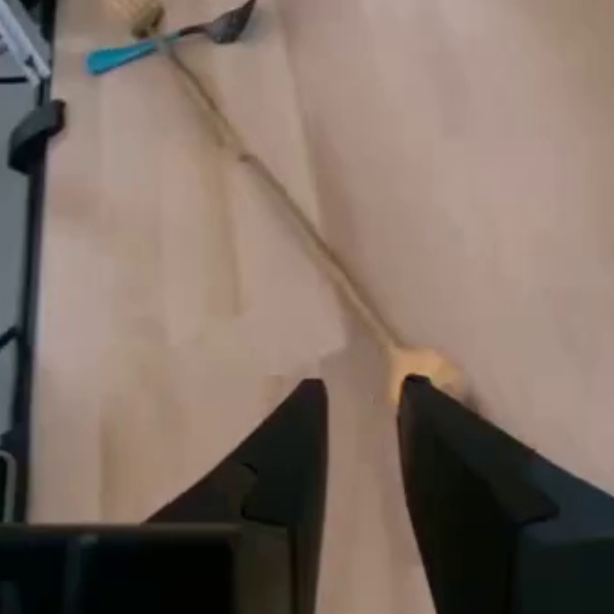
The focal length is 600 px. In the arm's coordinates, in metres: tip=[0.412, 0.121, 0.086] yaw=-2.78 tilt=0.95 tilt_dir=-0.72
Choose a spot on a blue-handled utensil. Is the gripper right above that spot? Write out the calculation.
Blue-handled utensil: pixel (225, 28)
Where the gripper would land: (517, 467)
Error right in the image ≈ -0.122 m
Error up in the image ≈ 0.250 m
Image right, in the arm's axes = (cos(yaw), sin(yaw)) = (cos(-2.78), sin(-2.78)) = (-0.935, -0.354)
Image up, in the arm's axes = (-sin(yaw), cos(yaw)) = (0.354, -0.935)
Move = error right * image right + error up * image up = -0.122 * (-0.935, -0.354) + 0.250 * (0.354, -0.935) = (0.203, -0.191) m
Target = tip + move = (0.412, 0.121) + (0.203, -0.191) = (0.615, -0.070) m
Length of the move = sqrt(0.203^2 + (-0.191)^2) = 0.279 m
Lined up (within 0.02 m)? 0.279 >= 0.02, so no
